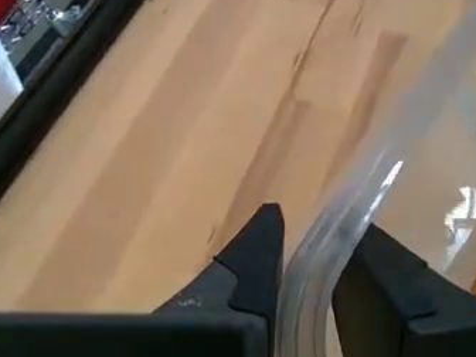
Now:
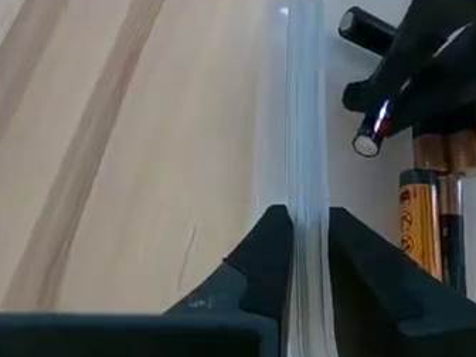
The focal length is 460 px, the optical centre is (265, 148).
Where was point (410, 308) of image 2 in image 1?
on the gripper
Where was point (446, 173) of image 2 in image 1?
out of view
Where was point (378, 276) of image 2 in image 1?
on the gripper
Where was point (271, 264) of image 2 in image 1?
on the gripper
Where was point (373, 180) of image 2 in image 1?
out of view
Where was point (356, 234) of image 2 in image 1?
on the gripper
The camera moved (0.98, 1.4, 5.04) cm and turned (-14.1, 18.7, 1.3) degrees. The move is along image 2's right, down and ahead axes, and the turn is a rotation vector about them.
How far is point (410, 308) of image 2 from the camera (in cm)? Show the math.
Match in image 1: it moves with the camera, so can't triangulate
Estimated depth ≈ 6.1 cm
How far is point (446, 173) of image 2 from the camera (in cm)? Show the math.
Match in image 1: out of view, so can't triangulate
Estimated depth ≈ 17.5 cm
